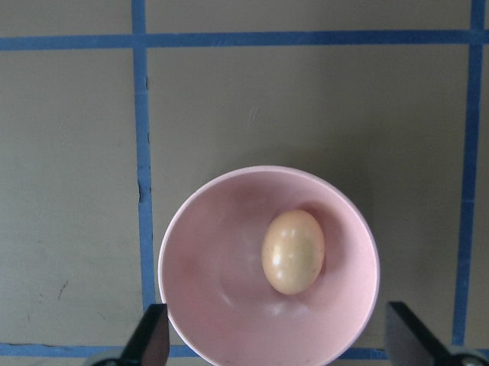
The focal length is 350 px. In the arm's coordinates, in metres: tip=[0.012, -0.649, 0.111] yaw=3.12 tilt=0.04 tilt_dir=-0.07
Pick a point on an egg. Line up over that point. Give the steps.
Egg: at (294, 247)
Where the gripper would land: (270, 260)
Error right in the image ≈ 0.016 m
Error up in the image ≈ 0.009 m
Image right, in the arm's axes = (cos(yaw), sin(yaw)) = (cos(3.12), sin(3.12)) = (-1.000, 0.022)
Image up, in the arm's axes = (-sin(yaw), cos(yaw)) = (-0.022, -1.000)
Move = error right × image right + error up × image up = 0.016 × (-1.000, 0.022) + 0.009 × (-0.022, -1.000) = (-0.016, -0.009) m
Goal = tip + move = (0.012, -0.649) + (-0.016, -0.009) = (-0.004, -0.658) m
Distance to move = √((-0.016)² + (-0.009)²) = 0.018 m
Lined up already (within 0.02 m)? 0.018 < 0.02, so yes
